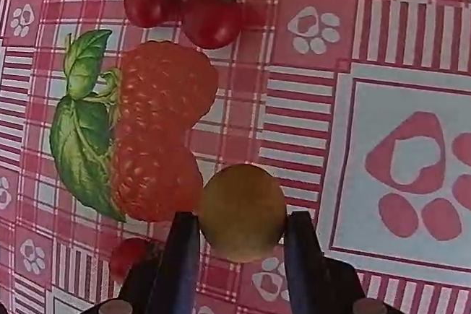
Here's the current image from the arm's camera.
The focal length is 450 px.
If detections are sorted by top-left-origin y in ascending order, which comes first, the dull yellow-green fruit near (243,203) or the dark tomato near (151,1)?
A) the dull yellow-green fruit B) the dark tomato
B
Using screen coordinates where y increases downward, is the dy needed to move a cursor from the dark tomato near (151,1) to the dull yellow-green fruit near (243,203) positive or negative?
A) positive B) negative
A
Looking from the camera, where would a wedge on the dull yellow-green fruit near (243,203) stop it from drifting sideways into the dark tomato near (151,1), left or right?
A) left B) right
A
To crop away whatever lies beyond the dark tomato near (151,1), on the side opposite the dull yellow-green fruit near (243,203), which edge of the image would you trim, left or right?
A) left B) right
A
